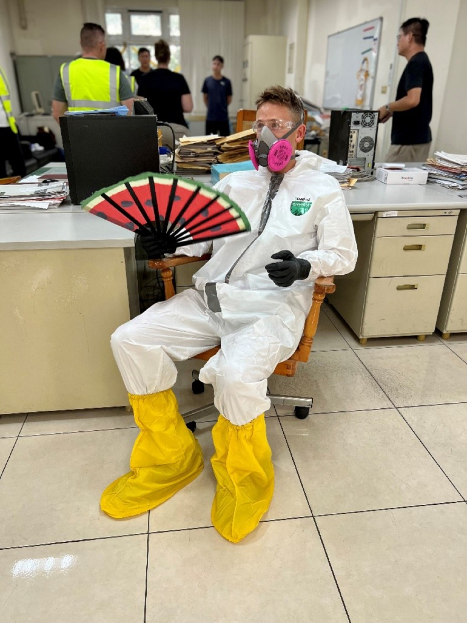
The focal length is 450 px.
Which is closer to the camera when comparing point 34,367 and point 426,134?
point 34,367

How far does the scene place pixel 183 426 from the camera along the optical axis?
1.53 m

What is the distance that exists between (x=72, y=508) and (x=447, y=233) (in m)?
1.98

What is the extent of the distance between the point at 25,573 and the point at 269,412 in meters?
1.03

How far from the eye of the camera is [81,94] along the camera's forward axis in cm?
296

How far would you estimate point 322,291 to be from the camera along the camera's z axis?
148 cm

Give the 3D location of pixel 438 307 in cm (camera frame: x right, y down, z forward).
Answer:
(106, -2, 235)

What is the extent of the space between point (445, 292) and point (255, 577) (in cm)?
174

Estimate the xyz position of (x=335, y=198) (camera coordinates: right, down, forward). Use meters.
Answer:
(0.34, -0.38, 1.51)

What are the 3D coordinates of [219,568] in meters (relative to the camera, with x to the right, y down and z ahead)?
(-0.04, 0.72, 1.27)

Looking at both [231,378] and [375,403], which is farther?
[375,403]

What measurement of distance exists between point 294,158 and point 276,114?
163 millimetres

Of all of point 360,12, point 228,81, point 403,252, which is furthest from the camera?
point 228,81

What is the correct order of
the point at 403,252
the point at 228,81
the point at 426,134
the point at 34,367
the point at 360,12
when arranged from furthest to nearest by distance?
1. the point at 228,81
2. the point at 360,12
3. the point at 426,134
4. the point at 403,252
5. the point at 34,367

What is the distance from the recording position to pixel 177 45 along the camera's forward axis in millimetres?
7270

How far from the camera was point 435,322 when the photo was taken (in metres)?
2.39

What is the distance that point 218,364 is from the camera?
1.37 meters

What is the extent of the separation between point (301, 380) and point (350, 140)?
1354mm

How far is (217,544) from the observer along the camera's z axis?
4.38 feet

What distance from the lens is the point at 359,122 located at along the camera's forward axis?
2473 mm

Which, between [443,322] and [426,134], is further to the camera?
[426,134]

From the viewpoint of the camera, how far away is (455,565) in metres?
1.29

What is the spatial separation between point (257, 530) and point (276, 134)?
127 centimetres
